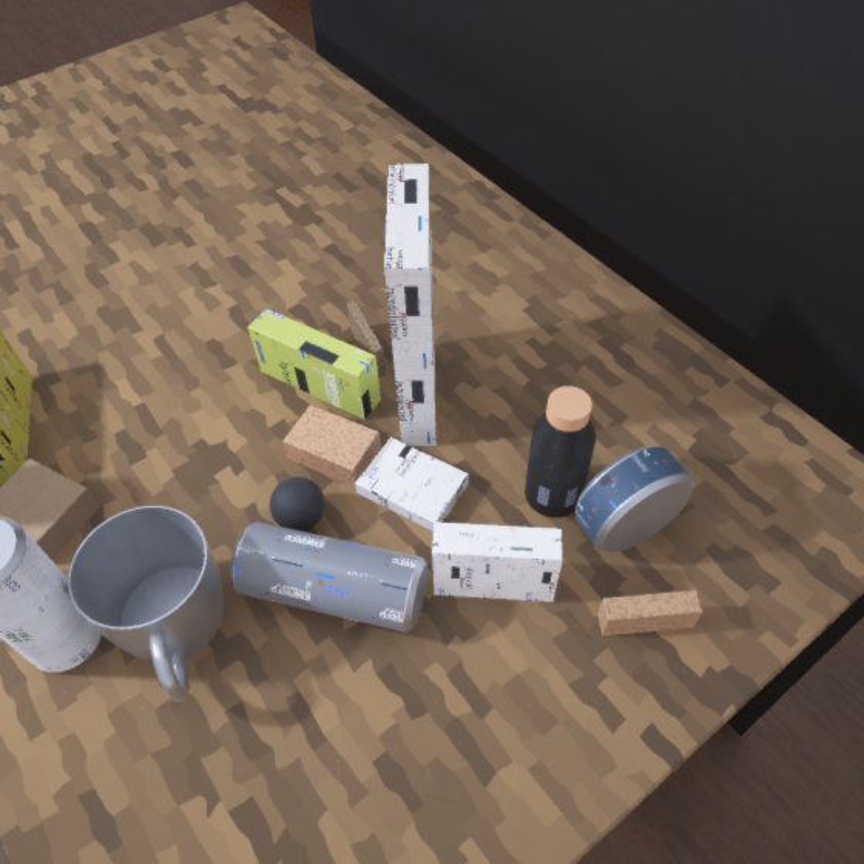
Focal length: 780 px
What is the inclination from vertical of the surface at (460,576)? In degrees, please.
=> 0
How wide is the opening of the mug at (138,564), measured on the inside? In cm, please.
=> 9
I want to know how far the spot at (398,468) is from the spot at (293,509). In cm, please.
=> 9
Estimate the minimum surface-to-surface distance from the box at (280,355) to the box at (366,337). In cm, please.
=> 2
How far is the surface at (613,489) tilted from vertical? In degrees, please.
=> 53
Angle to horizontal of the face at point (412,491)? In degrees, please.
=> 0
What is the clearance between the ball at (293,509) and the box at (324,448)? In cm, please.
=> 2
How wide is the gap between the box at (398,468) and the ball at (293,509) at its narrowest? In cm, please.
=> 3
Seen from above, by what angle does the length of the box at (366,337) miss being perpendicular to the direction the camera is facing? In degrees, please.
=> 66
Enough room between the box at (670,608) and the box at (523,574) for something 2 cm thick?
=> yes
